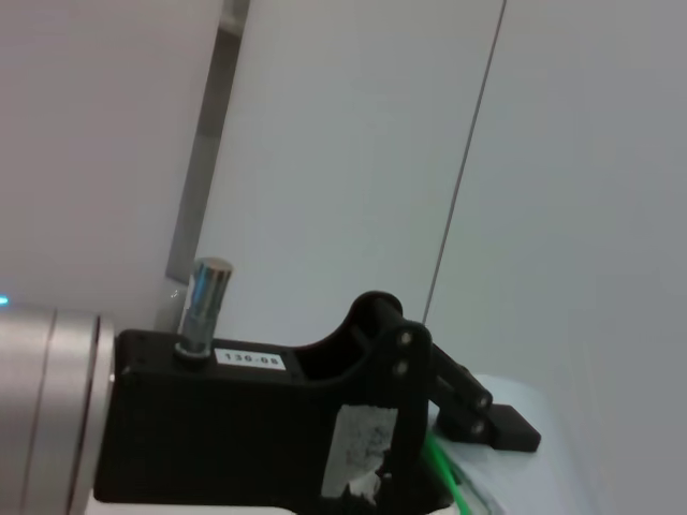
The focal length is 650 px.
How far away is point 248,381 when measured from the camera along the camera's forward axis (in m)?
0.14

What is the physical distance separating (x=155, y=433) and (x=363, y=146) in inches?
21.48

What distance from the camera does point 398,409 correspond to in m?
0.15

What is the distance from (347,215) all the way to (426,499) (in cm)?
52.6

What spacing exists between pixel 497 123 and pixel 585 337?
19.9cm

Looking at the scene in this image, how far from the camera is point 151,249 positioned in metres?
0.81

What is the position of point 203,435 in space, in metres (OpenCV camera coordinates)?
(-0.032, 0.038, 0.143)

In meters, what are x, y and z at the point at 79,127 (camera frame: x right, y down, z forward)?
(-0.289, -0.141, 0.699)

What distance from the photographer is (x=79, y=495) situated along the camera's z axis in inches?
5.40

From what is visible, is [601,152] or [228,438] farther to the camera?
[601,152]

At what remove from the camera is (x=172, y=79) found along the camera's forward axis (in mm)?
748

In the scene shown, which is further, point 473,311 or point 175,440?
point 473,311

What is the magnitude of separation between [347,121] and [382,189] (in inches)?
3.36

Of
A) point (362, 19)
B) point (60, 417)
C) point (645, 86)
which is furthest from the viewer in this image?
point (362, 19)

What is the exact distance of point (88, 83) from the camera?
690 millimetres

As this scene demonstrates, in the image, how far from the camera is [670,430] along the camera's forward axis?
470mm

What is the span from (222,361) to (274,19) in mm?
670

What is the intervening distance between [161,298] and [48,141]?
9.88 inches

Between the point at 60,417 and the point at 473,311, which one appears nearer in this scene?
the point at 60,417

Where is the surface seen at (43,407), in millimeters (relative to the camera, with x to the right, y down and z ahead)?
(-62, 30, 132)

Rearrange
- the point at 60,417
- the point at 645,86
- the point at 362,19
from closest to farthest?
the point at 60,417, the point at 645,86, the point at 362,19

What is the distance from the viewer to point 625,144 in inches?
19.42

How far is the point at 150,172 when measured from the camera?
0.77 meters
